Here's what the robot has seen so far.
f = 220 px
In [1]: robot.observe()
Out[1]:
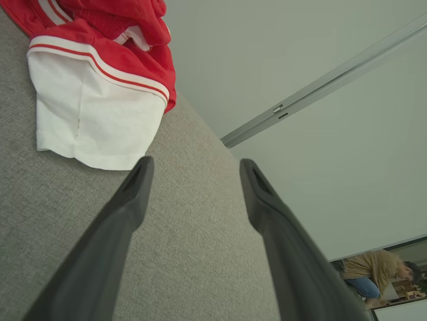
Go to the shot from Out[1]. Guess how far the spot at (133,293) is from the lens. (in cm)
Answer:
17.4
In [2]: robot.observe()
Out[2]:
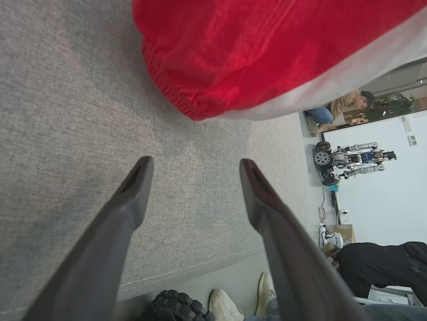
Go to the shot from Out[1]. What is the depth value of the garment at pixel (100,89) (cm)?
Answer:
19.7
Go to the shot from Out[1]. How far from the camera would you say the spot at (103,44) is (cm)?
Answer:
19.4
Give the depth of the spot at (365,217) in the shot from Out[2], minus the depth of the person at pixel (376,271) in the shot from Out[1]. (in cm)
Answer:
71.1
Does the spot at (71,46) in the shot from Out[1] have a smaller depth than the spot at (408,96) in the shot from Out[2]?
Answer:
Yes
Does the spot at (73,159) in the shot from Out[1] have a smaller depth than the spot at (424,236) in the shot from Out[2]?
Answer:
Yes
